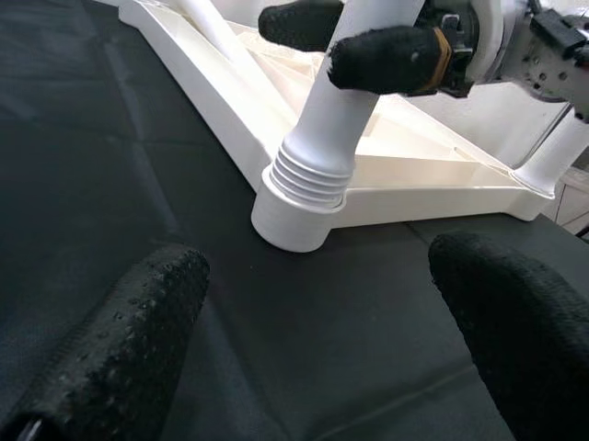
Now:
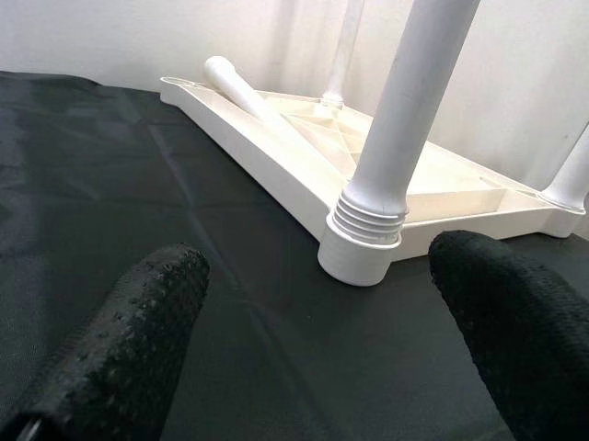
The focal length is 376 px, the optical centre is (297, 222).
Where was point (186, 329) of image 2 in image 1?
on the gripper
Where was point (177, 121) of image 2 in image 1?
[132, 44]
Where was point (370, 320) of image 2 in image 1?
[292, 291]
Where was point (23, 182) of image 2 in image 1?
out of view
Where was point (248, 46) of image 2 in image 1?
out of view
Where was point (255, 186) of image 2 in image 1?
[203, 128]
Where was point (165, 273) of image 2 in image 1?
on the gripper
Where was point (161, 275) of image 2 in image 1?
on the gripper
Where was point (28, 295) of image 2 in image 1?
out of view
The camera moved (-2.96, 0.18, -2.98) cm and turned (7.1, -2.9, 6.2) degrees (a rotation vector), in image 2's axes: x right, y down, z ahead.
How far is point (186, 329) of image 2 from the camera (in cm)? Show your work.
Same point in image 1: it moves with the camera, so can't triangulate
Depth by eye ~ 8.0 cm
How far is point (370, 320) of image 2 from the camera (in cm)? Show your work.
Same point in image 1: (292, 291)
Lens distortion: small
Corrected for the turn = (292, 291) rotated by (-7.1, 2.9, -6.2) degrees = (321, 340)
Shift in x = 321 - 370 = -49 px
Pixels from centre = 321 - 297 = 24 px
Depth = (focal length * move right - pixels from centre * move ahead) / shift = (376 * (-2.96) - 24 * (-2.98)) / (-49) = (-1112.96 - (-71.52)) / (-49) = -1041.44 / (-49) = 21.3 cm
